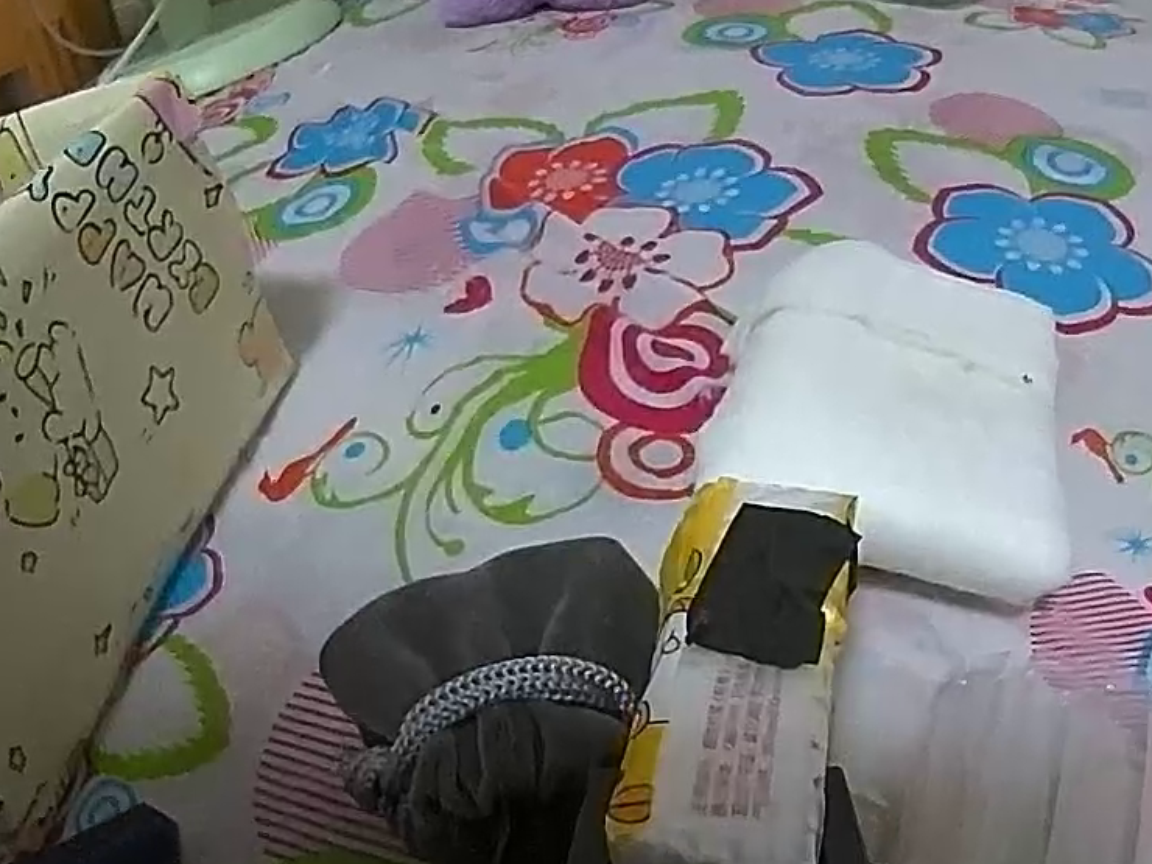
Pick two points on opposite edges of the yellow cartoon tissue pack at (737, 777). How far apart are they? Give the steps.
Physical size ~ 2.1 cm
Edge pixels: (622, 766), (822, 786)
Size in pixels = sqrt((822 - 622)**2 + (786 - 766)**2) = 201 px
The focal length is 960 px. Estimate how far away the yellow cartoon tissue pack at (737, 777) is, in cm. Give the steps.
Depth = focal length * physical size / size in pixels = 960 * 2.1 / 201 = 10.0 cm
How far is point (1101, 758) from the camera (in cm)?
16.3
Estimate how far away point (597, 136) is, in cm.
34.3
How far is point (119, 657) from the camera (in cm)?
18.3
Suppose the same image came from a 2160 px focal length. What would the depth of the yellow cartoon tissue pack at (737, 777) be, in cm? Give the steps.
Depth = focal length * physical size / size in pixels = 2160 * 2.1 / 201 = 22.6 cm
